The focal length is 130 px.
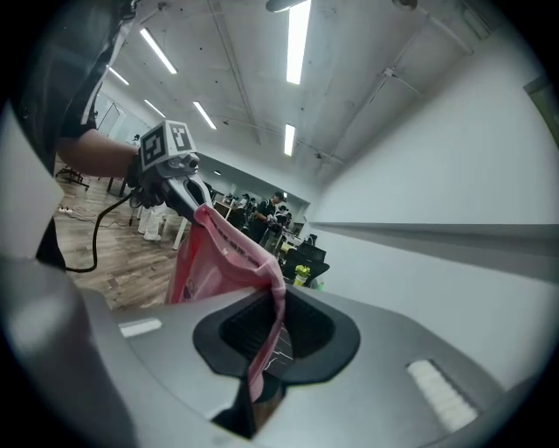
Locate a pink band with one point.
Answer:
[279,302]

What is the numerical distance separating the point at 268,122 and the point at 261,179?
1884 mm

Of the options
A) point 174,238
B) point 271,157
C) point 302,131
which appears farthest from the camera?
point 271,157

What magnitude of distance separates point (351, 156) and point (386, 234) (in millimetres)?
2313

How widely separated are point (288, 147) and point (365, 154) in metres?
1.83

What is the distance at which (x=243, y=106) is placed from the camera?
2.86m

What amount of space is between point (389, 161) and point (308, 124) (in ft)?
6.86

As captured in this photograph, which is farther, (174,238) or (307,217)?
(307,217)

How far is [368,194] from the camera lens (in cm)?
147.2

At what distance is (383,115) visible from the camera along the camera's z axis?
1.38 m

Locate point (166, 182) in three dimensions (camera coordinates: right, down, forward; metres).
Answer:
(-0.186, -0.060, 0.165)

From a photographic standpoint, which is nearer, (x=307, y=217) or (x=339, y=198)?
(x=339, y=198)

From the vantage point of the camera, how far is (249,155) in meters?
4.46

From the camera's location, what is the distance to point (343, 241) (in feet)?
6.14

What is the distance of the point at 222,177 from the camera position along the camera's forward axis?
16.455 ft

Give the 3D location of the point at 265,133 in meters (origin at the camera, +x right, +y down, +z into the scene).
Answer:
(-0.564, -2.713, 3.683)

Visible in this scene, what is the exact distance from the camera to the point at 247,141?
4387mm

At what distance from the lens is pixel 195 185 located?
0.745 feet
